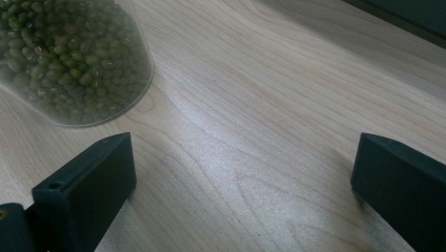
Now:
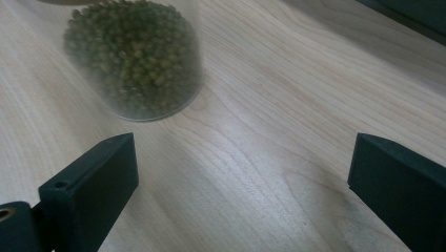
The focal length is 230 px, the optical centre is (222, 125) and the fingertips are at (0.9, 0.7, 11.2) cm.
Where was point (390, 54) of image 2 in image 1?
[355, 43]
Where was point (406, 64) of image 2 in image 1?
[371, 53]
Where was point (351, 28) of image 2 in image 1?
[314, 18]
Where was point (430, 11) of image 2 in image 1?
out of view
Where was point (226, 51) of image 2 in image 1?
[179, 47]
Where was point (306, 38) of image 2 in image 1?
[266, 29]
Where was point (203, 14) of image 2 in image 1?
[156, 8]
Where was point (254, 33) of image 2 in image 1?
[210, 26]
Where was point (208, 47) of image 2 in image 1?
[159, 43]
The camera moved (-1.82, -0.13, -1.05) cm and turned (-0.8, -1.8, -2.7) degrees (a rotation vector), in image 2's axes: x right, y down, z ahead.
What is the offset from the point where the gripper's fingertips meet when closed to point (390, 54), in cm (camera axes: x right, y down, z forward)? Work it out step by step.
Same point in image 1: (355, 43)
Lens distortion: small
Corrected for the turn = (355, 43) rotated by (0.8, 1.8, 2.7) degrees = (369, 44)
Parallax in x = 369 - 390 = -21 px
Pixels from centre = 369 - 222 = 147 px
Depth = (focal length * move right - pixels from centre * move ahead) / parallax = (230 * (-1.82) - 147 * (-1.05)) / (-21) = (-418.6 - (-154.35)) / (-21) = -264.25 / (-21) = 12.6 cm
Right of the camera = (x - centre x) * depth / focal length = (390 - 222) * 12.6 / 230 = 9.2 cm
Down from the camera = (y - centre y) * depth / focal length = (54 - 125) * 12.6 / 230 = -3.9 cm
Offset = (right, down, depth) - fingertips = (9.2, -3.9, 12.6) - (0.9, 0.7, 11.2) = (8.3, -4.6, 1.4) cm
Would the fingertips close on that exact spot? no
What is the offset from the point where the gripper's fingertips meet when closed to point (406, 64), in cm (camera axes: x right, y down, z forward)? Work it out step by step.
Same point in image 1: (371, 53)
Lens distortion: small
Corrected for the turn = (371, 53) rotated by (0.8, 1.8, 2.7) degrees = (386, 55)
Parallax in x = 386 - 406 = -20 px
Pixels from centre = 386 - 222 = 164 px
Depth = (focal length * move right - pixels from centre * move ahead) / parallax = (230 * (-1.82) - 164 * (-1.05)) / (-20) = (-418.6 - (-172.2)) / (-20) = -246.4 / (-20) = 12.3 cm
Right of the camera ~ 10.0 cm
Down from the camera ~ -3.3 cm
Offset = (right, down, depth) - fingertips = (10.0, -3.3, 12.3) - (0.9, 0.7, 11.2) = (9.1, -4.0, 1.1) cm
Would the fingertips close on that exact spot? no
